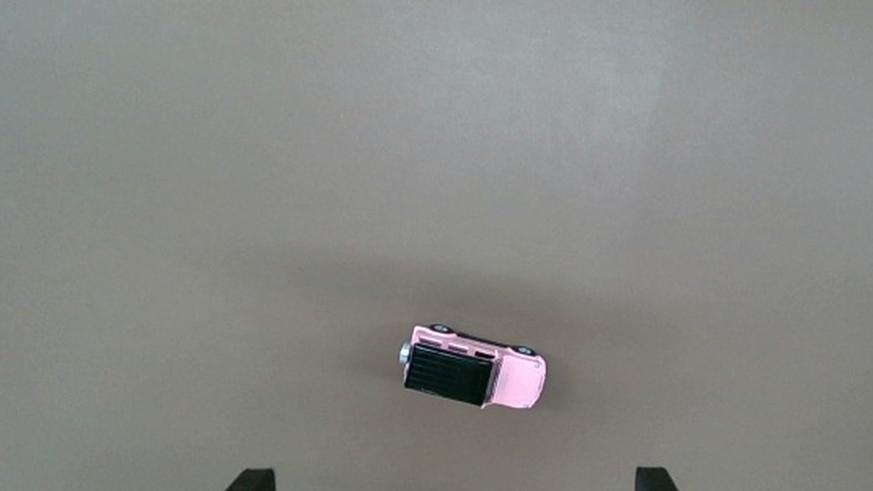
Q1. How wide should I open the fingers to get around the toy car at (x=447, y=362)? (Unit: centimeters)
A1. Somewhere near 5.7 cm.

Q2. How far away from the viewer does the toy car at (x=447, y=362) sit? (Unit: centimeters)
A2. 52.5 cm or so.

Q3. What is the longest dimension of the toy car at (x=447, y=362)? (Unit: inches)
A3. Best guess, 5.0 in.

